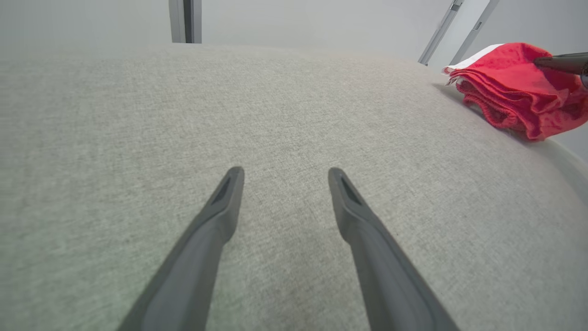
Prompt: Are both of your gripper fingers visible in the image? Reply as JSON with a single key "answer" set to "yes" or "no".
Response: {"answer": "yes"}

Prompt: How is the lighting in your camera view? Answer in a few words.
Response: Bright and fairly even

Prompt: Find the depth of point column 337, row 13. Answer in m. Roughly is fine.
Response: I'd estimate 0.69 meters.

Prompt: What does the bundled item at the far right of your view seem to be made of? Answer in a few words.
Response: Soft fabric

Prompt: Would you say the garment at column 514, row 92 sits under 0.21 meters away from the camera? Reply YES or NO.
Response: NO

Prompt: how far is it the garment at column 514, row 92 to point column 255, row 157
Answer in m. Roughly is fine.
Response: Approximately 0.34 meters.

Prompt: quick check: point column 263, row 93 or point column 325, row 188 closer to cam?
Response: I'd say point column 325, row 188.

